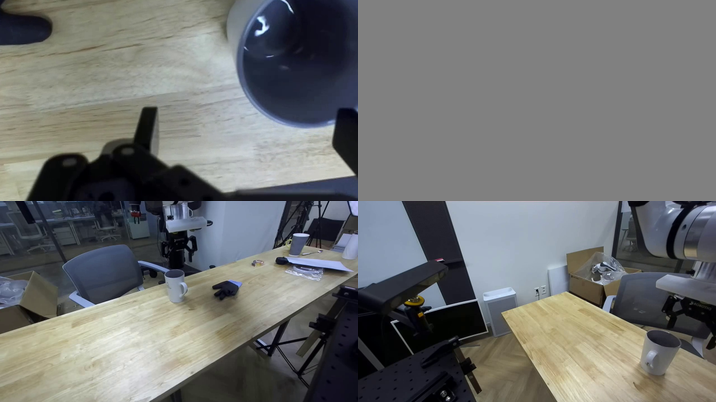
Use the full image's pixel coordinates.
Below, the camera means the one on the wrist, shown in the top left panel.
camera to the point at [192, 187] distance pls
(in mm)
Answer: Around 91 mm.
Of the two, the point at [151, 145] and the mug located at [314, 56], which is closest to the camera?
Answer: The point at [151, 145].
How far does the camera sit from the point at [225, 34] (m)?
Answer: Around 0.296 m.
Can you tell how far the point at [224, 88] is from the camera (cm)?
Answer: Around 31.5 cm.
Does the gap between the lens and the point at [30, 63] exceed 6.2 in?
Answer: Yes.
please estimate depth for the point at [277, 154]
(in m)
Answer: Around 0.340 m.
